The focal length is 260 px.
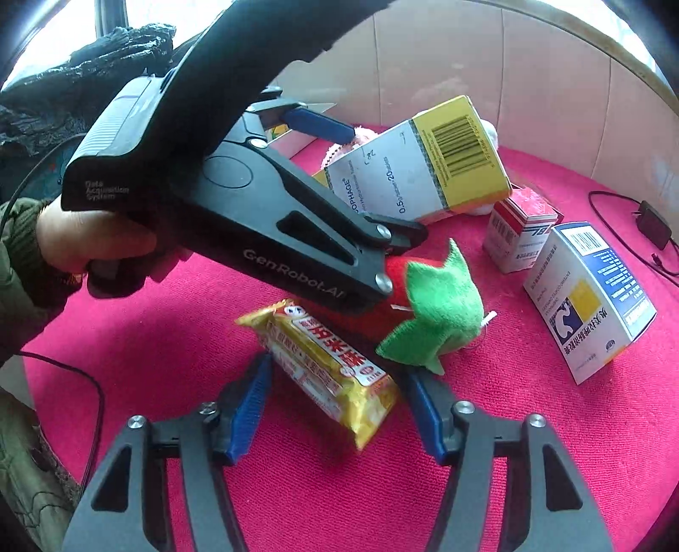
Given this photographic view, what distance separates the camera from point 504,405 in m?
0.101

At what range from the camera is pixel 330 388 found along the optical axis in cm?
9.2

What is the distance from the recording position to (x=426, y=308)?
9.0 cm

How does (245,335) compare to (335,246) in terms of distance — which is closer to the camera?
(335,246)

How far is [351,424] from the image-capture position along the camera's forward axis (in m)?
0.083

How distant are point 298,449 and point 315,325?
59mm

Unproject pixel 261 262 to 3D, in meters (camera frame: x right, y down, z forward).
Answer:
(-0.022, -0.007, 0.073)

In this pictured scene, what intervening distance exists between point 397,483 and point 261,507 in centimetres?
6.2

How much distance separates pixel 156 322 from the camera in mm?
161

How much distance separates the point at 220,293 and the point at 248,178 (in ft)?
0.392

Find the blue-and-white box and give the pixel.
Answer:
(594, 293)

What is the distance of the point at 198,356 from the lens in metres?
0.140

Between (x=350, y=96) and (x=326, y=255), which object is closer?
(x=326, y=255)

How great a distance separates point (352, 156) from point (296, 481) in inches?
7.11

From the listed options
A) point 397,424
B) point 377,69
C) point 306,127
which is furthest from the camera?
point 377,69

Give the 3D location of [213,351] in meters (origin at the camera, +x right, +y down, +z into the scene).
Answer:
(-0.074, 0.038, 0.142)

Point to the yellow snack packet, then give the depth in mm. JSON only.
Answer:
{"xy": [327, 361], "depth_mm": 95}

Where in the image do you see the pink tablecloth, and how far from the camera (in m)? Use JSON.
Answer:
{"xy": [498, 382], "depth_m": 0.110}

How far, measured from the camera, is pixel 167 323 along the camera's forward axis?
6.26 inches

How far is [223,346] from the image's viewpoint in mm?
144
